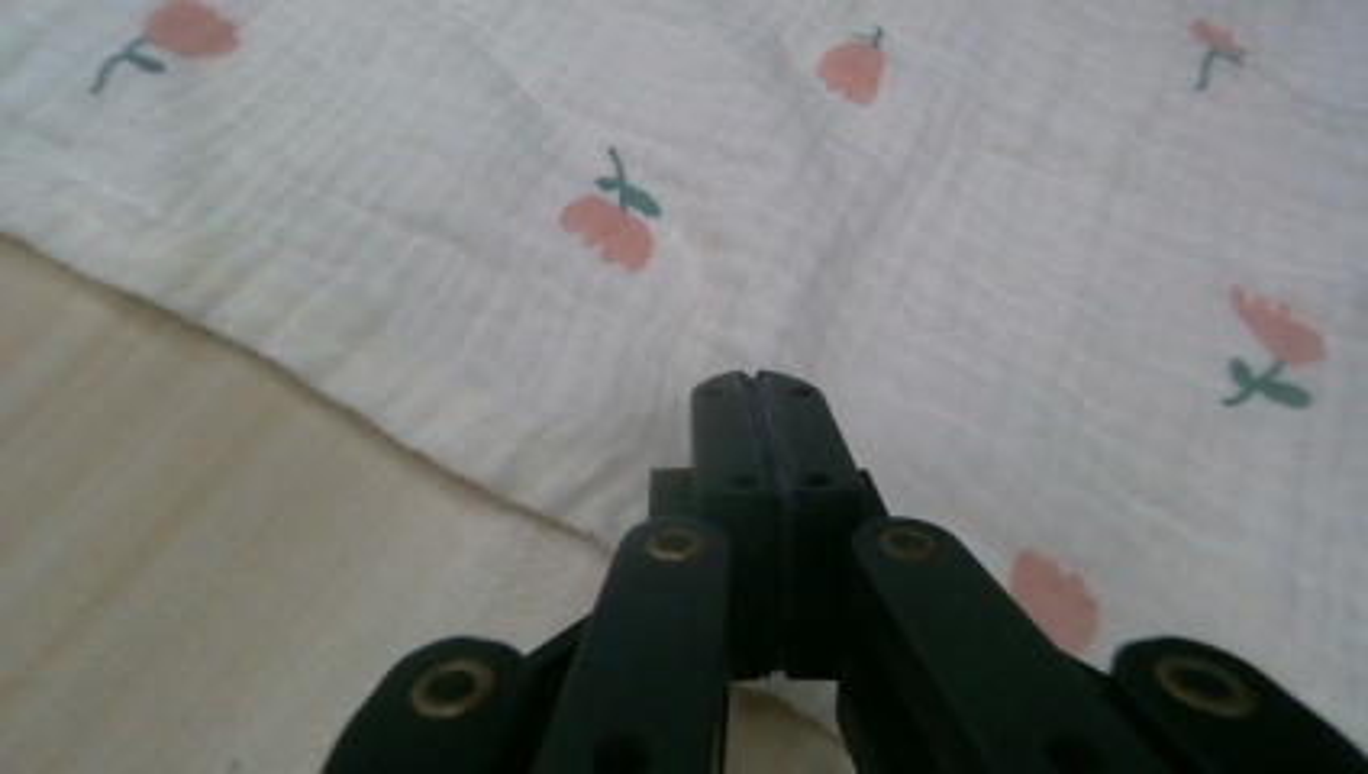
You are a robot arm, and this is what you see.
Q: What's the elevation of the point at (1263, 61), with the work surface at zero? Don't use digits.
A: zero centimetres
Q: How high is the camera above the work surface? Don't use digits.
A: eleven centimetres
